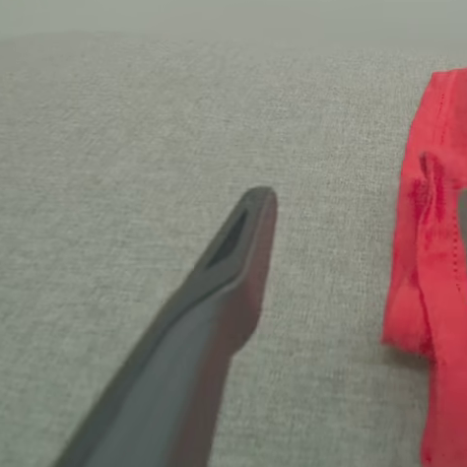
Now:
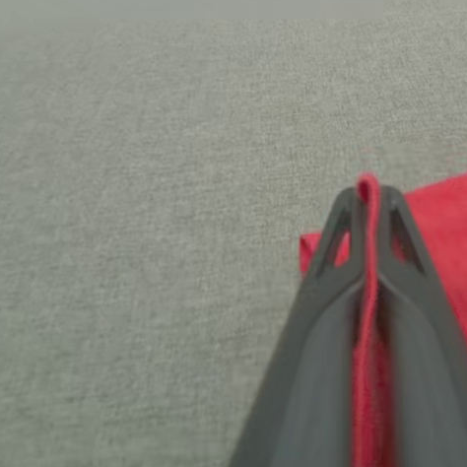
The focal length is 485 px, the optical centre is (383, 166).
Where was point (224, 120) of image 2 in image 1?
[340, 162]
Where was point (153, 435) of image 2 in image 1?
[250, 455]
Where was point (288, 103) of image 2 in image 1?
[400, 158]
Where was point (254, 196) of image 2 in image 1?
[362, 243]
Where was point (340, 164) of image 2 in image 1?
hidden
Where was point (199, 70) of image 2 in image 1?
[321, 108]
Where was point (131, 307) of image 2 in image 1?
hidden
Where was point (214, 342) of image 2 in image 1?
[313, 378]
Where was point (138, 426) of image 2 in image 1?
[237, 442]
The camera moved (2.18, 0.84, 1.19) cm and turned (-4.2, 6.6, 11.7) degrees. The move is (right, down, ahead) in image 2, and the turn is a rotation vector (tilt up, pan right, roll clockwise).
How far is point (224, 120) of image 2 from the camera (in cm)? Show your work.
In image 1: (340, 162)
Lens distortion: small
With the camera's turn undone = (340, 162) rotated by (4.2, -6.6, -11.7) degrees = (279, 141)
Disparity in x = 279 - 224 = 55 px
Pixels from centre = 279 - 383 = -104 px
Depth = (focal length * move right - pixels from centre * move ahead) / disparity = (485 * 2.18 - (-104) * 1.19) / 55 = (1057.3 - (-123.76)) / 55 = 1181.06 / 55 = 21.5 cm
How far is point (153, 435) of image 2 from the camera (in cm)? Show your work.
In image 1: (250, 455)
Lens distortion: too large to triangulate
Estimated depth ≈ 11.7 cm
